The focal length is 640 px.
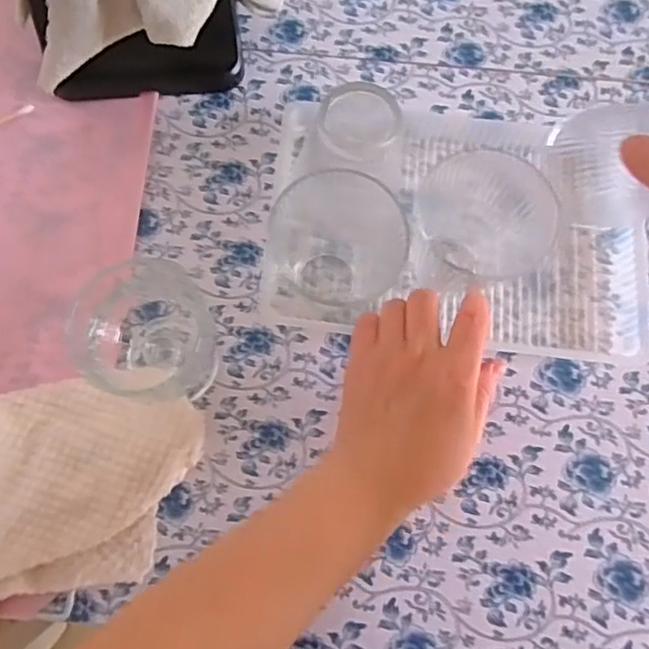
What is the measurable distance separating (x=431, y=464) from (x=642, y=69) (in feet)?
1.147

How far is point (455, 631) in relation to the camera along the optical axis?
0.385 meters

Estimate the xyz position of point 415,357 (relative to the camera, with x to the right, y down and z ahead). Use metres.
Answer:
(0.049, 0.018, 0.354)

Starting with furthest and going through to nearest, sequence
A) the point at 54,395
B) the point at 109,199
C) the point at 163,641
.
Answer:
the point at 109,199
the point at 54,395
the point at 163,641

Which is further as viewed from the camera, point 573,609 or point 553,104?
point 553,104

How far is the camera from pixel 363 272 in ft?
1.391

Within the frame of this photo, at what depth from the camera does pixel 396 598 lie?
385 millimetres

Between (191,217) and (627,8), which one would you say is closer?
(191,217)

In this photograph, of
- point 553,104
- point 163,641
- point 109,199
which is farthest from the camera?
point 553,104

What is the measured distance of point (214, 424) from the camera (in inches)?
15.63

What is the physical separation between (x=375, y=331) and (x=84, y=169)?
231mm

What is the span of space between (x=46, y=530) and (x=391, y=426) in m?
0.203

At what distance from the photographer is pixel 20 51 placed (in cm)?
43.6

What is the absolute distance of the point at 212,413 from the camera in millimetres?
398

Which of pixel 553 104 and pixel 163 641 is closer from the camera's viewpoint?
pixel 163 641

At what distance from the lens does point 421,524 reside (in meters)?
0.397

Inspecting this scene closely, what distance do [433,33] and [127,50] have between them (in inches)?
9.09

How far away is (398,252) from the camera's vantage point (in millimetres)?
421

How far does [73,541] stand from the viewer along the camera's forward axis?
36.0cm

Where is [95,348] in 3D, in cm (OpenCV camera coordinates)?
(-12.2, 1.2, 33.2)

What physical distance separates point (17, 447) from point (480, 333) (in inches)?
10.86

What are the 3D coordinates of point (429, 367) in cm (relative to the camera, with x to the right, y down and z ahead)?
(5.6, 2.2, 35.1)

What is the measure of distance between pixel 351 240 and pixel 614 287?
17.8 centimetres
